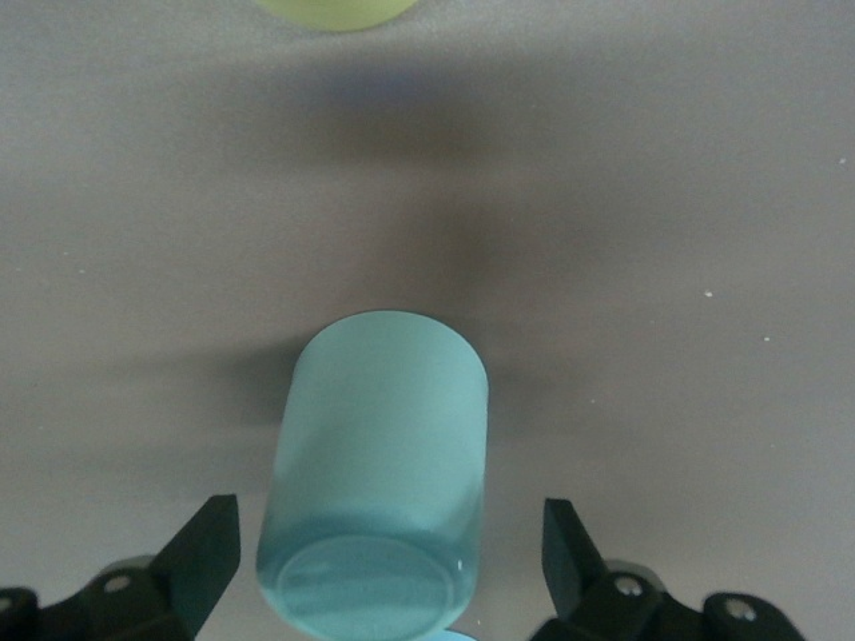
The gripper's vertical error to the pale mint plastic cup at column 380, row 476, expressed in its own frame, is 27 mm up.
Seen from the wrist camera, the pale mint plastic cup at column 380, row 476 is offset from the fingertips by 2 mm left.
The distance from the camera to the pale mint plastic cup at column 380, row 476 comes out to 125 mm.
